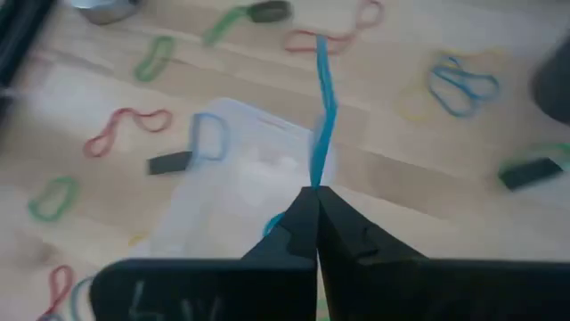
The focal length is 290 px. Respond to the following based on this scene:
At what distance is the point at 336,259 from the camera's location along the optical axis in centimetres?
7.3

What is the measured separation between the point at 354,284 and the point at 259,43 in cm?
38.2

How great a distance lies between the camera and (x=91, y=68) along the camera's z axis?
429 millimetres

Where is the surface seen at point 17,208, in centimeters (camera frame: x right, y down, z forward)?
(-36.1, 6.6, 39.0)

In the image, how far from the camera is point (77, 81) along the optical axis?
0.43m

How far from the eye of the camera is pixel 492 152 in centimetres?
31.2

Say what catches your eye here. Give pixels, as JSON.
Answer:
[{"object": "blue rubber band", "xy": [329, 114]}]

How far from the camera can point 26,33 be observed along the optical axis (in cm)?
45.2

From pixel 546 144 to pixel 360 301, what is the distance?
0.36 meters

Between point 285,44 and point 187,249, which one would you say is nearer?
point 187,249

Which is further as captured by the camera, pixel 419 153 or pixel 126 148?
pixel 126 148

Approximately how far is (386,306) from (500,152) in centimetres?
34.4

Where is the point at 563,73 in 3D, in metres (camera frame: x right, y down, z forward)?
(0.264, -0.081, 0.271)

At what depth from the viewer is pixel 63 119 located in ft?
1.36

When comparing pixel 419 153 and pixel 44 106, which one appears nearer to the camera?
pixel 419 153

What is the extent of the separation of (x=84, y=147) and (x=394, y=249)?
448 mm

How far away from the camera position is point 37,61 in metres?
0.45

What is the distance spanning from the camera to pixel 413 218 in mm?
309
